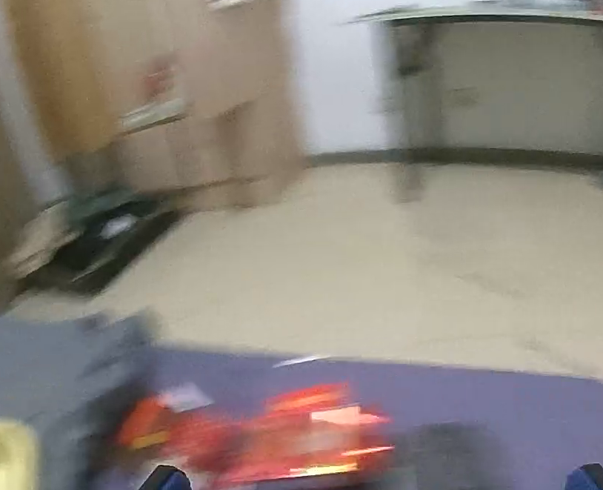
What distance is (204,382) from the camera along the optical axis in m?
0.436

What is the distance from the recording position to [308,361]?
42.3cm

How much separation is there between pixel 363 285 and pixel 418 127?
3.227 feet

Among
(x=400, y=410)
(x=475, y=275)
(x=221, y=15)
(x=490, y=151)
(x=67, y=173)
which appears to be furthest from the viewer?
(x=67, y=173)

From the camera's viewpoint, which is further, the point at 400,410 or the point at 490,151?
the point at 490,151

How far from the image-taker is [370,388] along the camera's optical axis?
1.230 feet

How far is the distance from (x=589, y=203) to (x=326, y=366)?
55.51 inches

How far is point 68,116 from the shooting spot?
1.825m

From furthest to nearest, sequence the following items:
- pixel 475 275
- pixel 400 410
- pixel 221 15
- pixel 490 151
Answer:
pixel 490 151
pixel 221 15
pixel 475 275
pixel 400 410

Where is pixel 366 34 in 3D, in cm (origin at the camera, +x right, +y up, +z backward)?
(24.2, 92.1, -183.0)

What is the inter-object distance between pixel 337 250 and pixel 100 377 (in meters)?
1.125

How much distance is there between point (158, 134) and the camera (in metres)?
1.988

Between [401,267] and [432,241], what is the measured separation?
163 mm

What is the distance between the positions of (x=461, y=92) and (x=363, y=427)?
5.824 ft

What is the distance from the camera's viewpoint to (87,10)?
1710 mm

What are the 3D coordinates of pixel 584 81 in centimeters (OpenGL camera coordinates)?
(108.1, 71.6, -151.1)

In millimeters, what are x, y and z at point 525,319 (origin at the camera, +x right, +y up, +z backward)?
(538, -168, -1002)

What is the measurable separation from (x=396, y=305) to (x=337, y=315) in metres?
0.159

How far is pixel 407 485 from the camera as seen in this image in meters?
0.286

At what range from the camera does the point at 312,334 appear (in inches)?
45.64

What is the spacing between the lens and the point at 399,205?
165.3 cm

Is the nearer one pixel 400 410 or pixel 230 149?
pixel 400 410

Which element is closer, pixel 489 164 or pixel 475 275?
pixel 475 275
